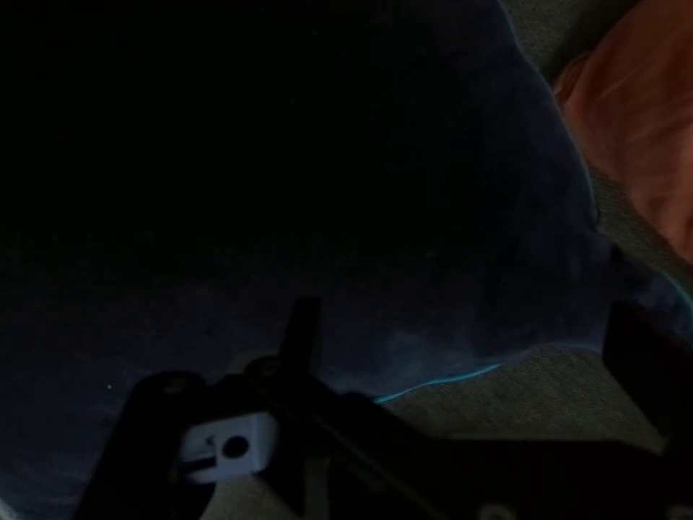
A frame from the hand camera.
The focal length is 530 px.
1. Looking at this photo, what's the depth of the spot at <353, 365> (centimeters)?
22.1cm
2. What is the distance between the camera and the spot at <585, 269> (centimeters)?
19.0cm
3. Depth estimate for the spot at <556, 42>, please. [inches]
12.3in
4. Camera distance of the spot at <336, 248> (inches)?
7.9in
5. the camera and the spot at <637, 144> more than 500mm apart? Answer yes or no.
No
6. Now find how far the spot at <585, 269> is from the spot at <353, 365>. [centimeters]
9.8cm
